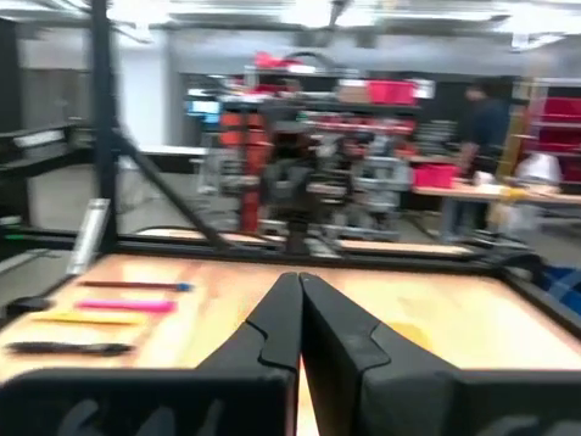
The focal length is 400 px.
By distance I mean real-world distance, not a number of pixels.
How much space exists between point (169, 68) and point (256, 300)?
4.667 m

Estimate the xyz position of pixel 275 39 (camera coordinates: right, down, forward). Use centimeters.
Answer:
(-18.1, -207.9, 458.1)

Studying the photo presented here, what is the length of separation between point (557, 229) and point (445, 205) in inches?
75.55

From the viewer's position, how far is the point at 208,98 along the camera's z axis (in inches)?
184.63

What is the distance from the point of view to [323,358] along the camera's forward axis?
76mm

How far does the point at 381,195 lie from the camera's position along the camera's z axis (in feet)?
7.643

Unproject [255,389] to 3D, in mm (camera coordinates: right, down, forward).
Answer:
(-3, 15, 33)

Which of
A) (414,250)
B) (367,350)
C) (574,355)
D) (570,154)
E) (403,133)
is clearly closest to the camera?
(367,350)

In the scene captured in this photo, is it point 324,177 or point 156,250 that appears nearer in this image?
point 324,177

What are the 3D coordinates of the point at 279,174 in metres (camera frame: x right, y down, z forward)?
(-0.017, -0.060, 0.550)

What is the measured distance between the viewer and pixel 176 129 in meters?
4.743

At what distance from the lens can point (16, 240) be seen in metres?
0.752

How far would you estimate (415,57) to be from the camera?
180.37 inches

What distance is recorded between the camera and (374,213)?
2.375 m

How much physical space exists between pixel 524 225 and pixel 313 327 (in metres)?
3.635

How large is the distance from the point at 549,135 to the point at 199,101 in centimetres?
361.3

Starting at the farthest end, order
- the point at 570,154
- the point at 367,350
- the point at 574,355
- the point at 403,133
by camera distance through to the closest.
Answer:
the point at 570,154 > the point at 403,133 > the point at 574,355 > the point at 367,350

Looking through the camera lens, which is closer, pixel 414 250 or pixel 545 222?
pixel 414 250

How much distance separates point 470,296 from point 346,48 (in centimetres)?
446.5

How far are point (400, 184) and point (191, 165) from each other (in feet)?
9.097

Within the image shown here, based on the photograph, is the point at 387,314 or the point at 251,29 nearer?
the point at 387,314

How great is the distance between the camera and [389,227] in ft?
7.842

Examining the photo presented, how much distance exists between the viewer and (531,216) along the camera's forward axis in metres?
3.207
